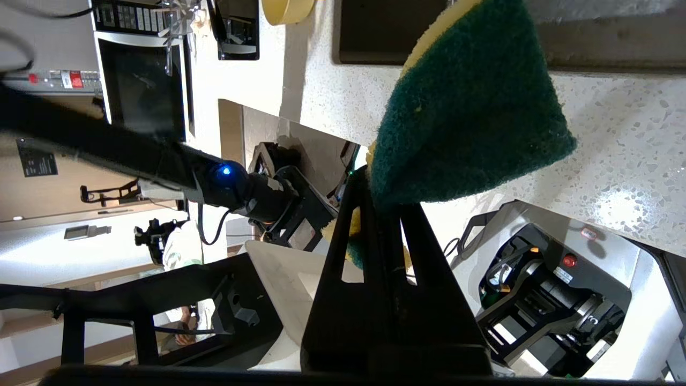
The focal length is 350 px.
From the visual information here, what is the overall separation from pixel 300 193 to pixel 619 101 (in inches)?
20.82

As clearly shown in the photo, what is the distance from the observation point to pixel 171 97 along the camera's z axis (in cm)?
132.7

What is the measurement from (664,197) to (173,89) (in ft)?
4.76

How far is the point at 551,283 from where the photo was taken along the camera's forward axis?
35.22 inches

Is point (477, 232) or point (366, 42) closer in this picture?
point (366, 42)

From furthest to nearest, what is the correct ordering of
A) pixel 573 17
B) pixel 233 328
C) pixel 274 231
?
pixel 274 231, pixel 573 17, pixel 233 328

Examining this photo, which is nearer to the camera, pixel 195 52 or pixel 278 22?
pixel 278 22

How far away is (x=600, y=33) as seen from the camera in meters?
0.39

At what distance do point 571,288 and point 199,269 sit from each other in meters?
0.92

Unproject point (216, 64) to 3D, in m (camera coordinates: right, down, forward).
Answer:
(-0.378, -0.391, 1.025)

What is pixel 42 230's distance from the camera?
299.6cm

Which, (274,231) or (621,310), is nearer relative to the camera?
(274,231)

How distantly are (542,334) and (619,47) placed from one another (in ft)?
2.33

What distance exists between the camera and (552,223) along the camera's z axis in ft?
2.80

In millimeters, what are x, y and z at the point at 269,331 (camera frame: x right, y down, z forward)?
(-57, 107, 269)

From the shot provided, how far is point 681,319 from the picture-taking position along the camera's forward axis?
692 mm

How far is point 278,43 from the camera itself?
65.3 centimetres

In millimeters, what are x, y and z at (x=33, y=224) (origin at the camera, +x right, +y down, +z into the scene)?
(-2682, 255, 2956)

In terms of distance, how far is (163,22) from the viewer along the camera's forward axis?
1.12 meters

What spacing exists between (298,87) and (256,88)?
0.692ft

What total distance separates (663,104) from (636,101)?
0.043 feet

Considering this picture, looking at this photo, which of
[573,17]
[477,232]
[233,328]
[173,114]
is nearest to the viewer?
[233,328]

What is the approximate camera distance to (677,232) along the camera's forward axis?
19.9 centimetres
